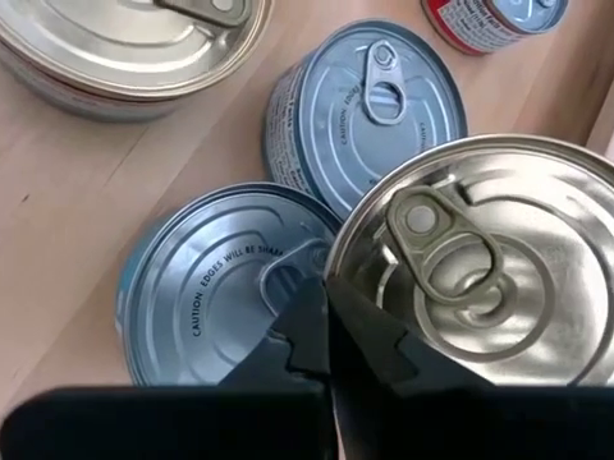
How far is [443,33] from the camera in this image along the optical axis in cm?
22.8

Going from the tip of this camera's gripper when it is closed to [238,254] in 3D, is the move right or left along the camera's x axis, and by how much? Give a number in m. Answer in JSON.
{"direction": "left", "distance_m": 0.024}

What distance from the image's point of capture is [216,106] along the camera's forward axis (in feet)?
0.524

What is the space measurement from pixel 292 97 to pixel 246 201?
47 millimetres

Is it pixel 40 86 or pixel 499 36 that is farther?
pixel 499 36

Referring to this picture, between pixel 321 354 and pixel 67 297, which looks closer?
pixel 321 354

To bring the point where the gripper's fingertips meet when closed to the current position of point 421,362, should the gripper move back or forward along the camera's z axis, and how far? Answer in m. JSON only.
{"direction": "back", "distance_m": 0.044}

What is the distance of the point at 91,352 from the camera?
134 millimetres

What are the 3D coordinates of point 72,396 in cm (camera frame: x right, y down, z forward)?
(-2.0, 1.5, 3.5)

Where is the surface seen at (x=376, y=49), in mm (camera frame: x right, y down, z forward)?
(27, -71, 166)

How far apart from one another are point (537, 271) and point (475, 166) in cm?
3.6

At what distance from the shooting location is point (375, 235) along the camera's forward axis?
12.0 cm

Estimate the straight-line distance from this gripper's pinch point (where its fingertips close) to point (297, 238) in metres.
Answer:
0.033

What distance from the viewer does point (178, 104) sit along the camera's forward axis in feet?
0.483

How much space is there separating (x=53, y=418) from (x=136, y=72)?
0.095m

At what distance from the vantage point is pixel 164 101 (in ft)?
0.386

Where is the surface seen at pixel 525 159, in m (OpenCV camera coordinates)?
(0.063, -0.021, 0.125)

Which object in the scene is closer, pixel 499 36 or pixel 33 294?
pixel 33 294

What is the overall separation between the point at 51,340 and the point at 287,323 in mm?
94

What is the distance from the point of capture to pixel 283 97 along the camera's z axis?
0.526ft

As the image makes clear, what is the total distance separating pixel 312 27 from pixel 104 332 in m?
0.151

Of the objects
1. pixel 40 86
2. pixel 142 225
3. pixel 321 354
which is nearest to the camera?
pixel 321 354

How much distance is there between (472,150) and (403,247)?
3.5 centimetres

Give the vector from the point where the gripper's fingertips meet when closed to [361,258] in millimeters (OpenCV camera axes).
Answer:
(12, -10, 9)

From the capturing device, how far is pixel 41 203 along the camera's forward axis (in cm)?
12.7

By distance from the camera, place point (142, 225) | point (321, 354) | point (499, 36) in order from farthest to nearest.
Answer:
point (499, 36)
point (142, 225)
point (321, 354)

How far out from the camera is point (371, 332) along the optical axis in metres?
0.076
